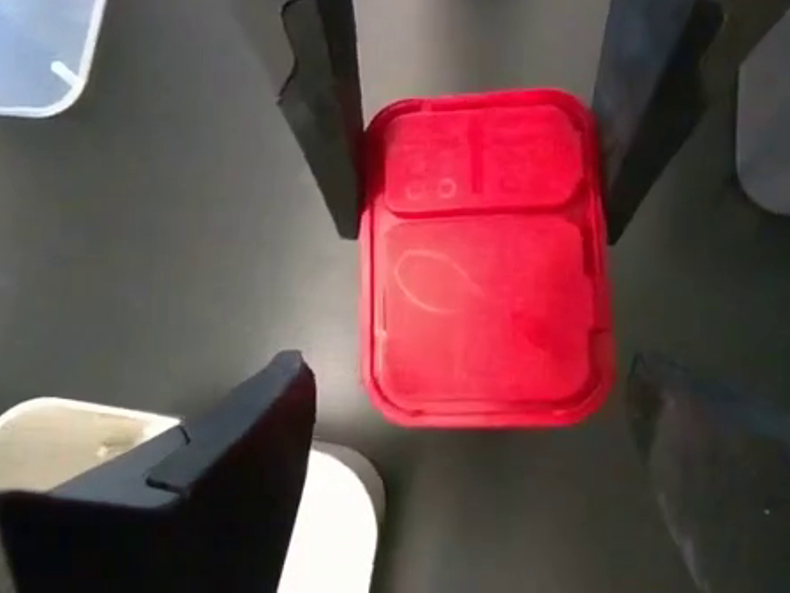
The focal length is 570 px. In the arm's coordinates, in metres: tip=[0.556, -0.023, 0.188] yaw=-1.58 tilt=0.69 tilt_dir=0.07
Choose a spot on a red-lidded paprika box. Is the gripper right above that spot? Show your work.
Red-lidded paprika box: at (485, 258)
Where the gripper would land: (468, 381)
Offset right in the image ≈ 0.004 m
Offset up in the image ≈ 0.023 m
Image right, in the arm's axes = (cos(yaw), sin(yaw)) = (cos(-1.58), sin(-1.58)) = (-0.009, -1.000)
Image up, in the arm's axes = (-sin(yaw), cos(yaw)) = (1.000, -0.009)
Move = offset right · image right + offset up · image up = 0.004 · (-0.009, -1.000) + 0.023 · (1.000, -0.009) = (0.023, -0.004) m
New position = tip + move = (0.556, -0.023) + (0.023, -0.004) = (0.579, -0.027) m
Distance to move = √(0.023² + (-0.004)²) = 0.023 m
Lined up (within 0.02 m)? 0.023 ≥ 0.02, so no
